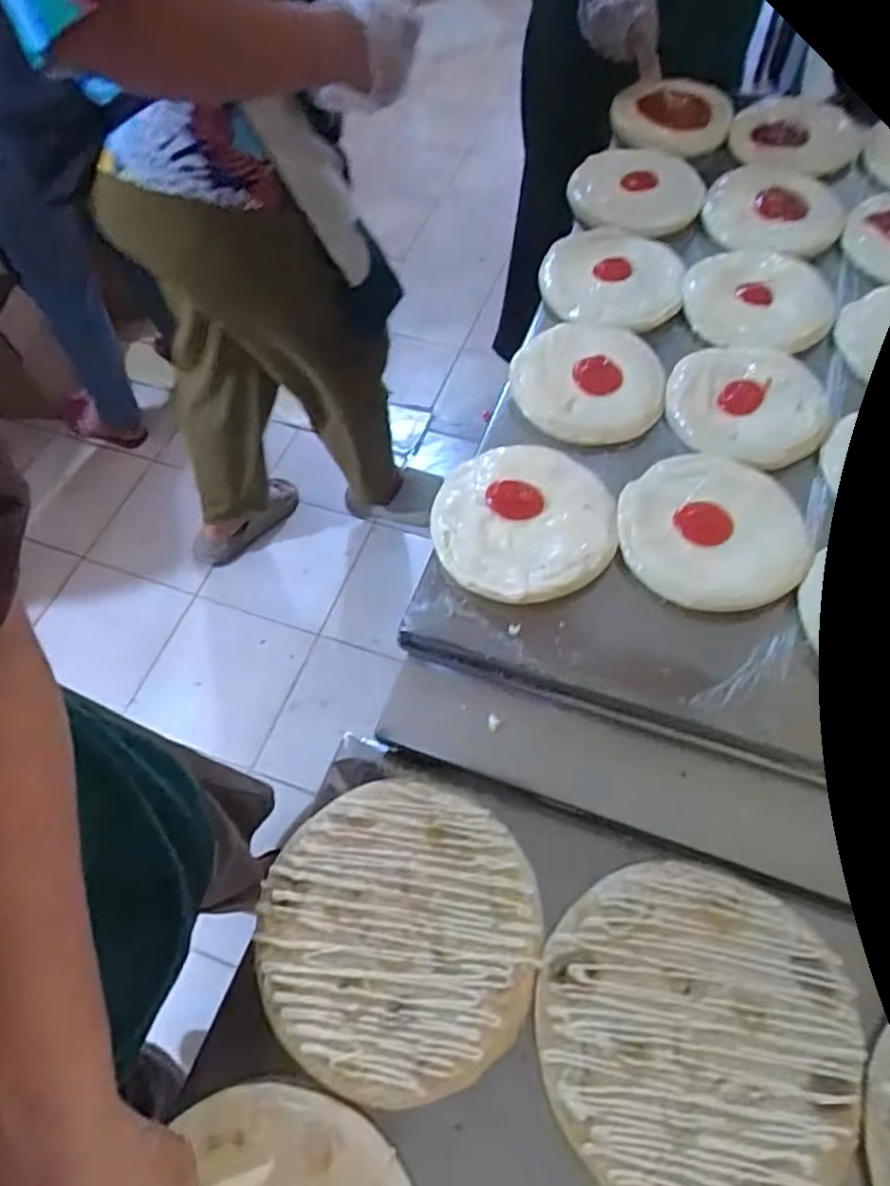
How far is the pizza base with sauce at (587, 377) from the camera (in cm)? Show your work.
Edge pixels: (509, 382), (665, 382)
Actual size ≈ 15.1 cm
Size in the image = 665 − 509 = 156 px
Focal length ≈ 670 px
Distance from the camera = focal length × actual size / size in the image = 670 × 15.1 / 156 = 64.9 cm
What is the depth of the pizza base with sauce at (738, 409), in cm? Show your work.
Edge pixels: (664, 409), (831, 409)
Actual size ≈ 15.6 cm
Size in the image = 831 − 664 = 167 px
Distance from the camera = focal length × actual size / size in the image = 670 × 15.6 / 167 = 62.6 cm
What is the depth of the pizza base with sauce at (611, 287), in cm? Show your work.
Edge pixels: (538, 281), (683, 281)
Actual size ≈ 15.6 cm
Size in the image = 683 − 538 = 145 px
Distance from the camera = focal length × actual size / size in the image = 670 × 15.6 / 145 = 72.1 cm
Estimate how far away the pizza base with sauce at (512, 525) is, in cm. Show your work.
Edge pixels: (429, 529), (617, 529)
Actual size ≈ 15.8 cm
Size in the image = 617 − 429 = 188 px
Distance from the camera = focal length × actual size / size in the image = 670 × 15.8 / 188 = 56.3 cm
